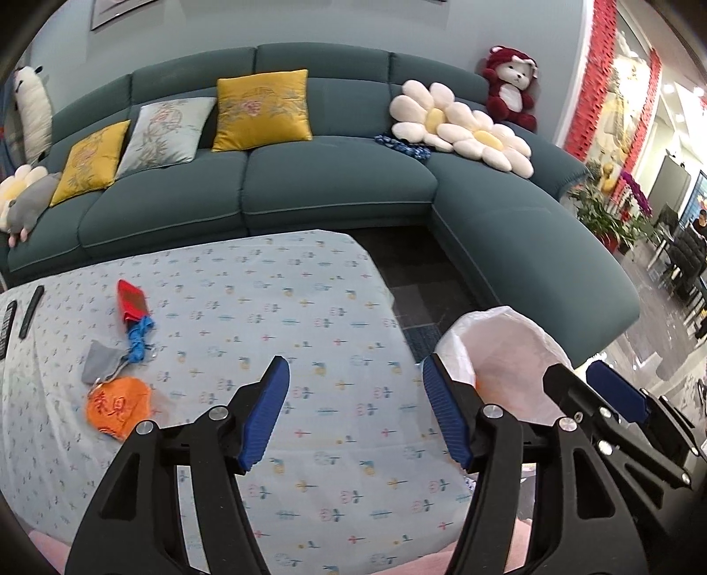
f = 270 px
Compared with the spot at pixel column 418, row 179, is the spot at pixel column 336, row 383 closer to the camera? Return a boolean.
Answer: true
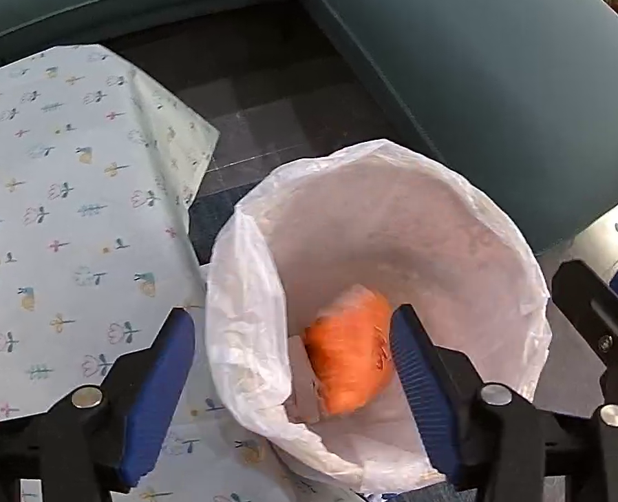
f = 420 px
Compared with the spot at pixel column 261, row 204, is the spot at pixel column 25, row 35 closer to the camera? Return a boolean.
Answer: false
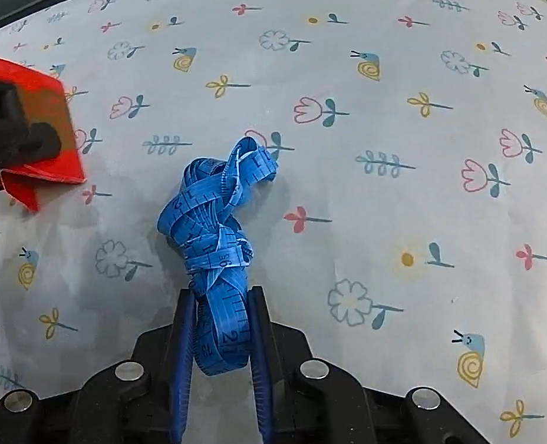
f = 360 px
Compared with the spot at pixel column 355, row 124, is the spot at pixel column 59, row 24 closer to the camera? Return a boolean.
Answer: false
